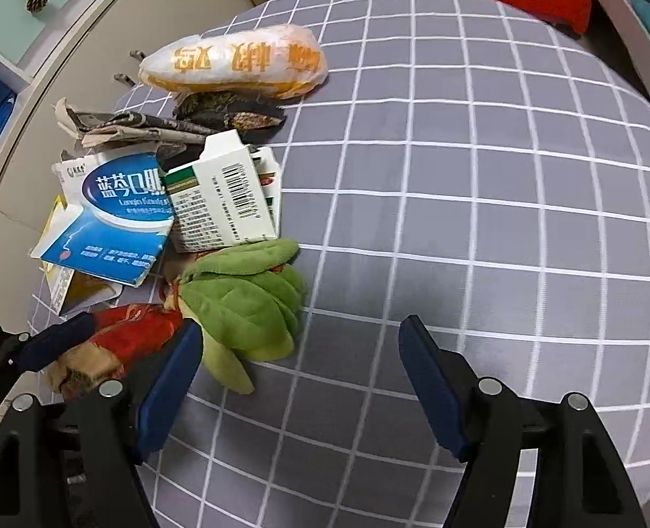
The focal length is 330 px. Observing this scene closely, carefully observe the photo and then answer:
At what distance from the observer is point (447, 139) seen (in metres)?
0.17

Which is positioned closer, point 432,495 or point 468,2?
point 432,495

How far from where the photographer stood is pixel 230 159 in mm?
158

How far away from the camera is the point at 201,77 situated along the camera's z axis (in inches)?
6.57

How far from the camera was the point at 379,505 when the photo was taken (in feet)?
0.43

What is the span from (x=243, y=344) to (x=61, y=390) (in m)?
0.11

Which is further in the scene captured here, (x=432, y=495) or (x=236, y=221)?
(x=236, y=221)

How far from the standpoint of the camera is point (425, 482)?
128 millimetres

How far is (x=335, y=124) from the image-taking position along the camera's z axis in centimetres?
19.5

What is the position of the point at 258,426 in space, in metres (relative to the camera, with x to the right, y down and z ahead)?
(-0.034, 0.087, 0.159)

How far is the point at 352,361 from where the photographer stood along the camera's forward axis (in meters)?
0.15

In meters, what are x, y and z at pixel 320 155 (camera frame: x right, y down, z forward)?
(-0.002, -0.065, 0.192)

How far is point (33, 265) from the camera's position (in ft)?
1.37

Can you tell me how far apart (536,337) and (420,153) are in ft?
0.38

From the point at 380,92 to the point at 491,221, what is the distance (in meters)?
0.11

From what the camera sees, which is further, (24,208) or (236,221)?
(24,208)

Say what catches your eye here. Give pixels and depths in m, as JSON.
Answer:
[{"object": "checked tabletop", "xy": [487, 183], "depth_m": 0.157}]

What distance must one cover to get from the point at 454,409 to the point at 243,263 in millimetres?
123
